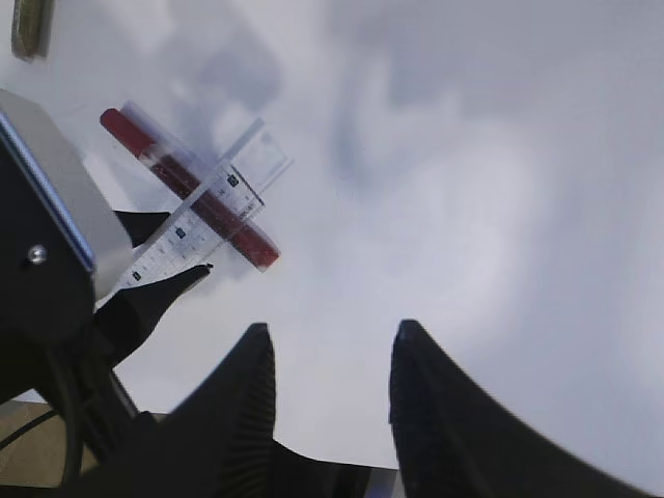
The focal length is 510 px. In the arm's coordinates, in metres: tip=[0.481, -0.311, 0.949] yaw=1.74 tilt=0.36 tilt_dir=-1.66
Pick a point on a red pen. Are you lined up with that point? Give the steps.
Red pen: at (250, 241)
Spot straight below the gripper: (426, 185)
Offset right in the picture ≈ -0.095 m
Offset up in the picture ≈ -0.037 m
Picture right, in the arm's axes = (cos(yaw), sin(yaw)) = (cos(1.74), sin(1.74)) = (-0.168, 0.986)
Picture up, in the arm's axes = (-sin(yaw), cos(yaw)) = (-0.986, -0.168)
Move = offset right × picture right + offset up × picture up = -0.095 × (-0.168, 0.986) + (-0.037) × (-0.986, -0.168) = (0.052, -0.087) m
New position = tip + move = (0.481, -0.311) + (0.052, -0.087) = (0.533, -0.398) m
Distance to move = √(0.052² + (-0.087)²) = 0.101 m
Lined up (within 0.02 m)? 0.101 ≥ 0.02, so no
